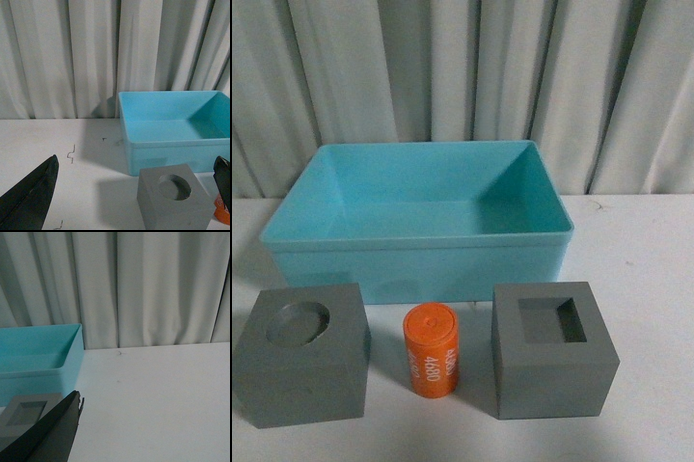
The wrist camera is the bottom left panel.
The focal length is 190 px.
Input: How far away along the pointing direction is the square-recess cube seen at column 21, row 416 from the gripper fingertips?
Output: 157 mm
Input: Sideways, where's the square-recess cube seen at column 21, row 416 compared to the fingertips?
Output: 211 mm left
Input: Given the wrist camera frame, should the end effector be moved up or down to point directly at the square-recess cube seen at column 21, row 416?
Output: down
